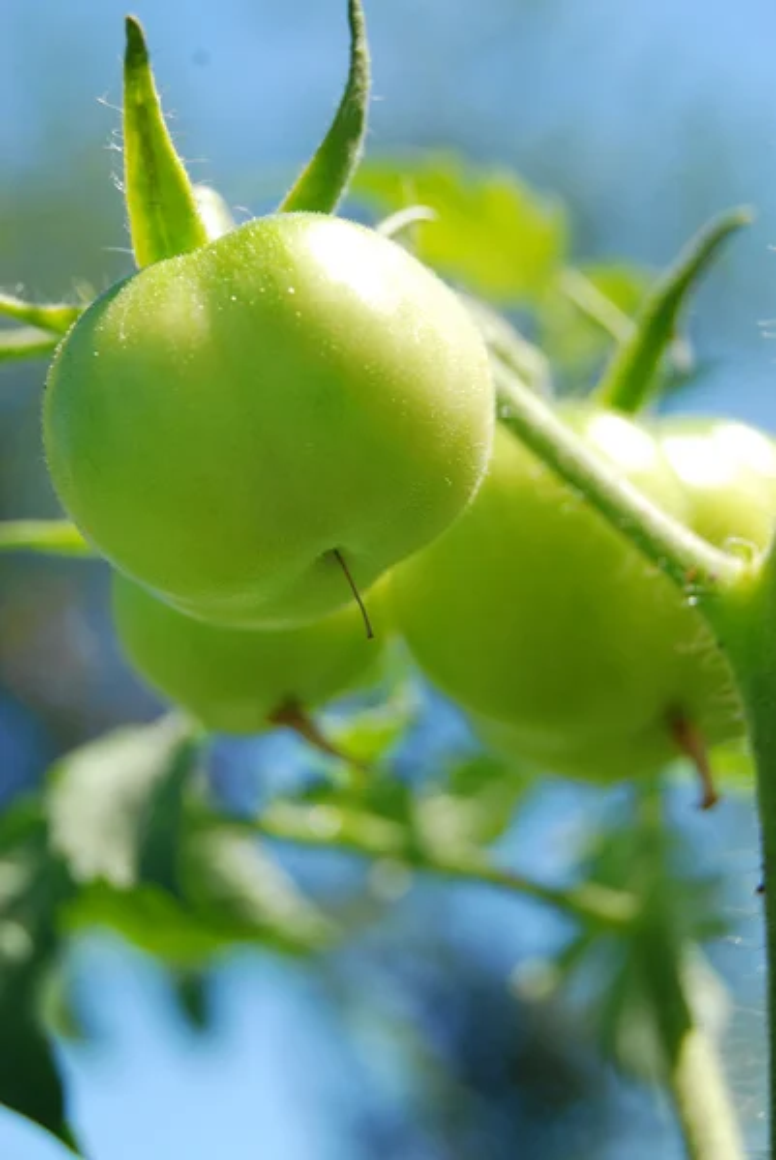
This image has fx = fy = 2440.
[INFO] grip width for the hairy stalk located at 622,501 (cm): 0.6
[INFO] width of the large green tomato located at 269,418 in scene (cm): 5.4
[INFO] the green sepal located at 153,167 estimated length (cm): 3.1
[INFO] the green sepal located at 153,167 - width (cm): 0.7
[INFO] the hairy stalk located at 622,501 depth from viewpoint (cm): 31.9
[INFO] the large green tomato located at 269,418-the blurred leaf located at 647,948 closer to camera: large green tomato
